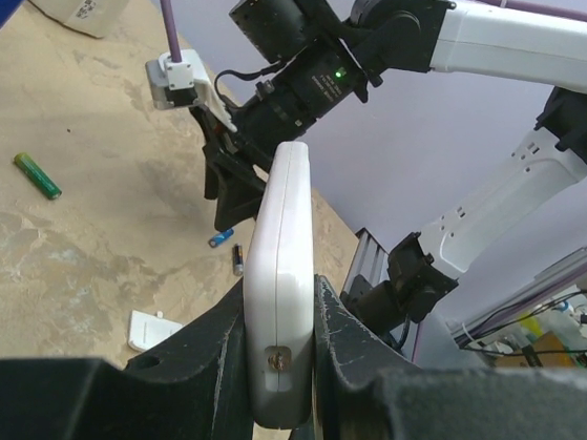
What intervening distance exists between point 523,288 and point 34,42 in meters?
0.87

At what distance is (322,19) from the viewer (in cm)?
32.5

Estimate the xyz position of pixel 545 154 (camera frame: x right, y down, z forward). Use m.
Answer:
(0.267, -0.069, 0.419)

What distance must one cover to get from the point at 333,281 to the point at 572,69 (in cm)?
39.8

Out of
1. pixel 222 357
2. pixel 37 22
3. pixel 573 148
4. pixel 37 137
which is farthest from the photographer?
pixel 37 22

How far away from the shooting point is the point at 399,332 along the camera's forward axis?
1.984 feet

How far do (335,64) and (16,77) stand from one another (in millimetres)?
303

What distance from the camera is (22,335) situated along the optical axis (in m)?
0.26

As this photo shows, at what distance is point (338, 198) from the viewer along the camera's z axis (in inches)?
32.95

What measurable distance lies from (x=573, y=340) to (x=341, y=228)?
1.795ft

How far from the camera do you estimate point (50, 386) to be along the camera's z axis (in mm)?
33

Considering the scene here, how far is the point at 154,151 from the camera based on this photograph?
1.587 ft

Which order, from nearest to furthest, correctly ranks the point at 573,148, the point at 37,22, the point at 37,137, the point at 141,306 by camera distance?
the point at 141,306 < the point at 37,137 < the point at 573,148 < the point at 37,22

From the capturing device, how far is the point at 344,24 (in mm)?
356

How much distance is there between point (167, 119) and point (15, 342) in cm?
36.5

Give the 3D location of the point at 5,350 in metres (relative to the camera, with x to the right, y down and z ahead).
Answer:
(-0.171, 0.077, 0.247)

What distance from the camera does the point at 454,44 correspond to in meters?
0.34

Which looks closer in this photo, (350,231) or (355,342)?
(355,342)

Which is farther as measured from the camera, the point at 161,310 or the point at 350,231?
the point at 350,231

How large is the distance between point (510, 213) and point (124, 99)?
47.8 centimetres

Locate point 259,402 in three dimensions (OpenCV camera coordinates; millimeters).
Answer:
(-8, 44, 100)

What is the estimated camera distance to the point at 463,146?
0.74 meters

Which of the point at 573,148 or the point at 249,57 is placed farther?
the point at 249,57
